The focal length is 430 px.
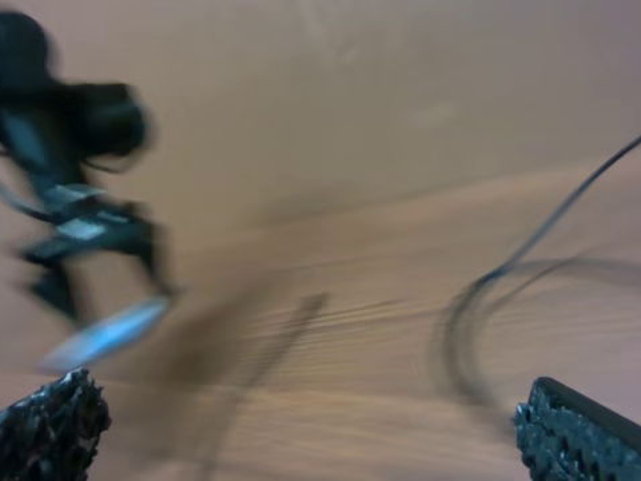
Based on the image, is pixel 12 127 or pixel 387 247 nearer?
pixel 12 127

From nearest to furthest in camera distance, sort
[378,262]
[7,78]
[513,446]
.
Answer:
[513,446], [7,78], [378,262]

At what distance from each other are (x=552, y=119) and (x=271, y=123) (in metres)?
0.405

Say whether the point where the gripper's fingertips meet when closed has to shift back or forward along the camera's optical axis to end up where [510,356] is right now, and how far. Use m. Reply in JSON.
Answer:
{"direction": "forward", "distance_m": 0.226}

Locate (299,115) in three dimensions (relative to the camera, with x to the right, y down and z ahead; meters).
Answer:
(-0.032, -0.195, 0.674)

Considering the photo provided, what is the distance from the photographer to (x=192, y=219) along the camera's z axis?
0.903 m

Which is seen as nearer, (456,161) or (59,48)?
(456,161)

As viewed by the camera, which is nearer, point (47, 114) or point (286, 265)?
point (47, 114)

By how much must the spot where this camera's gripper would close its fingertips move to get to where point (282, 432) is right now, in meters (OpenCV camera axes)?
(-0.030, 0.120, 0.255)

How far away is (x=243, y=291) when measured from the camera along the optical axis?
606 millimetres

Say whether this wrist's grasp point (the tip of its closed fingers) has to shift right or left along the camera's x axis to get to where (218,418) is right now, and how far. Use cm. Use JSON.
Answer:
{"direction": "left", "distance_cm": 9.3}

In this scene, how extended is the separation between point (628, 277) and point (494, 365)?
13.1 cm

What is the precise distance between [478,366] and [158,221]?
0.798 metres

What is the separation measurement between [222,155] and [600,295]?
24.71 inches

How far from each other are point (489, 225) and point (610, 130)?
0.193 m

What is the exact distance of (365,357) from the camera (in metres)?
0.387

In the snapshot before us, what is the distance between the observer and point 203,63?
699 millimetres

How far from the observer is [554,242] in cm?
41.4

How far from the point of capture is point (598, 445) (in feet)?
0.236

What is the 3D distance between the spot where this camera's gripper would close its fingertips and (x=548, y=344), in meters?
0.281

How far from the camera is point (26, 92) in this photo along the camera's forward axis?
353 millimetres

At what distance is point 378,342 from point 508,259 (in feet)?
0.498

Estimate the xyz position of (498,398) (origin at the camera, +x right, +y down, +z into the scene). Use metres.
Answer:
(0.121, 0.108, 0.295)

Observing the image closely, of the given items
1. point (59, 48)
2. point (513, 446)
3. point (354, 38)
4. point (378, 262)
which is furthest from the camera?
point (59, 48)

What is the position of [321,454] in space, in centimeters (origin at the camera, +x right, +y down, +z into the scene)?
(0.0, 15.6, 31.5)

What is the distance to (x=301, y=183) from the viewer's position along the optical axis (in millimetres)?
739

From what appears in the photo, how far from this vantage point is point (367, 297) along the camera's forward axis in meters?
0.467
